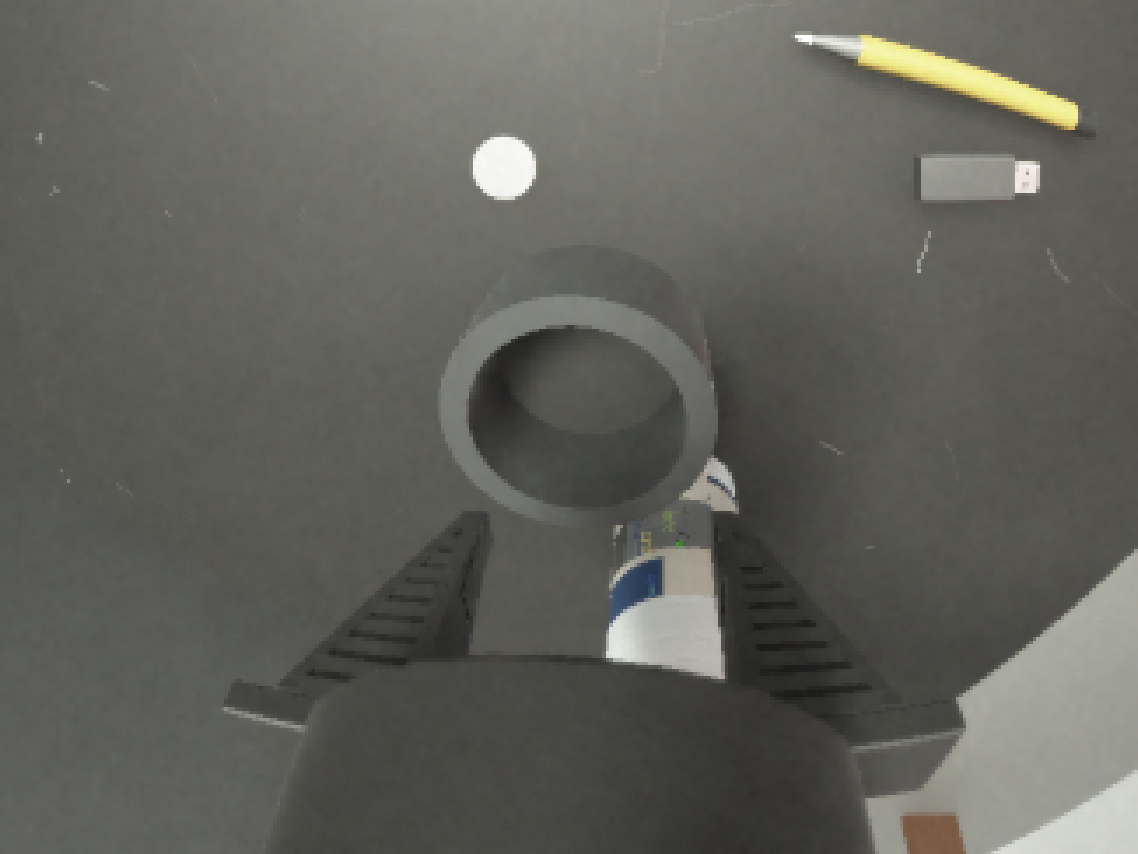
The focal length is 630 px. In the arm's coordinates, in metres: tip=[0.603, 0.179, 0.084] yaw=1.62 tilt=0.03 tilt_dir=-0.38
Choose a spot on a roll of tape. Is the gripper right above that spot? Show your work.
Roll of tape: pixel (558, 456)
Spot straight below the gripper: (625, 281)
Gap right in the image ≈ -0.028 m
Gap up in the image ≈ -0.069 m
Image right, in the arm's axes = (cos(yaw), sin(yaw)) = (cos(1.62), sin(1.62)) = (-0.049, 0.999)
Image up, in the arm's axes = (-sin(yaw), cos(yaw)) = (-0.999, -0.049)
Move = gap right · image right + gap up · image up = -0.028 · (-0.049, 0.999) + (-0.069) · (-0.999, -0.049) = (0.070, -0.025) m
Goal = tip + move = (0.603, 0.179) + (0.070, -0.025) = (0.673, 0.154) m
Length of the move = √(0.070² + (-0.025)²) = 0.074 m
Lined up (within 0.02 m)? 0.074 ≥ 0.02, so no
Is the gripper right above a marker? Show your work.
Marker: pixel (957, 78)
Spot straight below the gripper: (625, 281)
Gap right in the image ≈ 0.115 m
Gap up in the image ≈ 0.085 m
Image right, in the arm's axes = (cos(yaw), sin(yaw)) = (cos(1.62), sin(1.62)) = (-0.049, 0.999)
Image up, in the arm's axes = (-sin(yaw), cos(yaw)) = (-0.999, -0.049)
Move = gap right · image right + gap up · image up = 0.115 · (-0.049, 0.999) + 0.085 · (-0.999, -0.049) = (-0.091, 0.111) m
Goal = tip + move = (0.603, 0.179) + (-0.091, 0.111) = (0.512, 0.290) m
Length of the move = √((-0.091)² + 0.111²) = 0.144 m
Lined up (within 0.02 m)? 0.144 ≥ 0.02, so no
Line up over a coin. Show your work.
Coin: pixel (505, 166)
Spot straight below the gripper: (625, 281)
Gap right in the image ≈ -0.042 m
Gap up in the image ≈ 0.047 m
Image right, in the arm's axes = (cos(yaw), sin(yaw)) = (cos(1.62), sin(1.62)) = (-0.049, 0.999)
Image up, in the arm's axes = (-sin(yaw), cos(yaw)) = (-0.999, -0.049)
Move = gap right · image right + gap up · image up = -0.042 · (-0.049, 0.999) + 0.047 · (-0.999, -0.049) = (-0.045, -0.044) m
Goal = tip + move = (0.603, 0.179) + (-0.045, -0.044) = (0.558, 0.135) m
Length of the move = √((-0.045)² + (-0.044)²) = 0.063 m
Lined up before the move (within 0.02 m)? 0.063 ≥ 0.02, so no
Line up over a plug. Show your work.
Plug: pixel (971, 176)
Spot straight below the gripper: (625, 281)
Gap right in the image ≈ 0.128 m
Gap up in the image ≈ 0.050 m
Image right, in the arm's axes = (cos(yaw), sin(yaw)) = (cos(1.62), sin(1.62)) = (-0.049, 0.999)
Image up, in the arm's axes = (-sin(yaw), cos(yaw)) = (-0.999, -0.049)
Move = gap right · image right + gap up · image up = 0.128 · (-0.049, 0.999) + 0.050 · (-0.999, -0.049) = (-0.056, 0.125) m
Goal = tip + move = (0.603, 0.179) + (-0.056, 0.125) = (0.547, 0.304) m
Length of the move = √((-0.056)² + 0.125²) = 0.137 m
Lined up before the move (within 0.02 m)? 0.137 ≥ 0.02, so no
